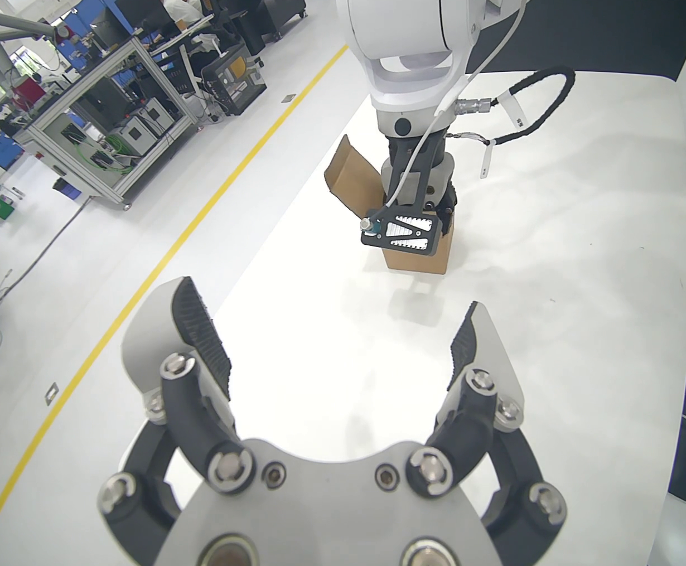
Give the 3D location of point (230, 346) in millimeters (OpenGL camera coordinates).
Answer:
(-187, -104, -429)

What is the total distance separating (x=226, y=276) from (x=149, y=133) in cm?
193.2

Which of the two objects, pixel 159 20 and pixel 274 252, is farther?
pixel 159 20

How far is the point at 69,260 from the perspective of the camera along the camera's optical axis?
2282mm

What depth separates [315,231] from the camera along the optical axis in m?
0.496

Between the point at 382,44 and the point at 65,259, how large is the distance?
135.98 inches

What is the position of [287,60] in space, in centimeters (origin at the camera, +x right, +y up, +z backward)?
(-61.2, 246.9, -287.1)

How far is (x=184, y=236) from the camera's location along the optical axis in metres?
1.807

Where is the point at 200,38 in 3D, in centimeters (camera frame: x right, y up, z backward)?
(-136.4, 235.7, -237.9)

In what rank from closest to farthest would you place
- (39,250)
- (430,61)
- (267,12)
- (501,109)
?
1. (430,61)
2. (501,109)
3. (39,250)
4. (267,12)

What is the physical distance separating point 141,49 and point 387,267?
314.6cm

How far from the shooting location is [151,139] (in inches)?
91.45

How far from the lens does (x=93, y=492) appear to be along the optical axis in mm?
1093

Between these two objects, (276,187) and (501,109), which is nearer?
(501,109)

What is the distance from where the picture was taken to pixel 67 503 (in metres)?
1.099

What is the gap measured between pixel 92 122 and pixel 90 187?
753 millimetres

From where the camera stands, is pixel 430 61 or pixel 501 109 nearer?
pixel 430 61

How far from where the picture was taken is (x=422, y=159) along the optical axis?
0.252 meters

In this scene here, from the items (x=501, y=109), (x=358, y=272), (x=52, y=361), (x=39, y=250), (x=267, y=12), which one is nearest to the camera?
(x=358, y=272)

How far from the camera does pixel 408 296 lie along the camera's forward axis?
376 mm

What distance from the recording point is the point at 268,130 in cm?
216.0

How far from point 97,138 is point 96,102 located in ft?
1.136

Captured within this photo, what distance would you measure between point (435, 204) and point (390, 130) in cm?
9.8
